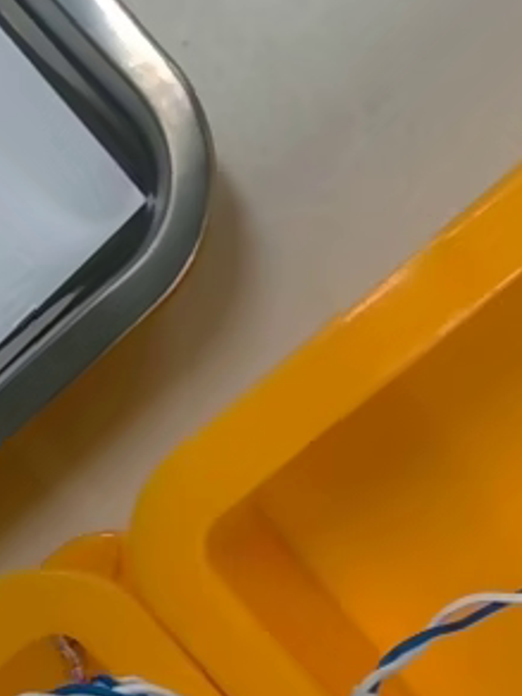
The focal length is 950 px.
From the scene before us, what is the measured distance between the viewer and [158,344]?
0.844 feet

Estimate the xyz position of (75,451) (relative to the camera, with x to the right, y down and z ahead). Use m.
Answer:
(-0.051, 0.029, 0.259)

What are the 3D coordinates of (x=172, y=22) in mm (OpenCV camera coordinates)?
(-23, -82, 255)

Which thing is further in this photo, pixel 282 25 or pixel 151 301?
pixel 282 25

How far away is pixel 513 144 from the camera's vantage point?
0.825ft

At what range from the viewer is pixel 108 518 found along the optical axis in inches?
10.19

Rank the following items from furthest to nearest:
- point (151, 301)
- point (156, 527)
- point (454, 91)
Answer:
point (454, 91), point (151, 301), point (156, 527)

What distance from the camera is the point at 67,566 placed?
252 mm

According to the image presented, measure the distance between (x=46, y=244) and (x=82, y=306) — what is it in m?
0.035

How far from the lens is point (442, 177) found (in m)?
0.253

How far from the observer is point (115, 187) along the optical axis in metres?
0.252

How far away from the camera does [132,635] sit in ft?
0.623

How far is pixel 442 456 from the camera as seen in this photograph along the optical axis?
25.2 centimetres

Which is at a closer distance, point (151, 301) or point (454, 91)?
point (151, 301)

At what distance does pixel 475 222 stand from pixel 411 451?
0.085 meters

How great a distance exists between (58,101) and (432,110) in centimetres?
9.6

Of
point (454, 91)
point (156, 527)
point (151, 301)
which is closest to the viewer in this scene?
point (156, 527)

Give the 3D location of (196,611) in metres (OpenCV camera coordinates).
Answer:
(-0.013, 0.054, 0.189)

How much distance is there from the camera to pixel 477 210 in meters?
0.186

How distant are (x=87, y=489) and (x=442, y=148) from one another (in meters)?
0.131

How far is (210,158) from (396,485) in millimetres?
98

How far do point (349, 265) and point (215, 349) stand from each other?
0.042 metres

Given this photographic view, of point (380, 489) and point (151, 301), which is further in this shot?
point (380, 489)
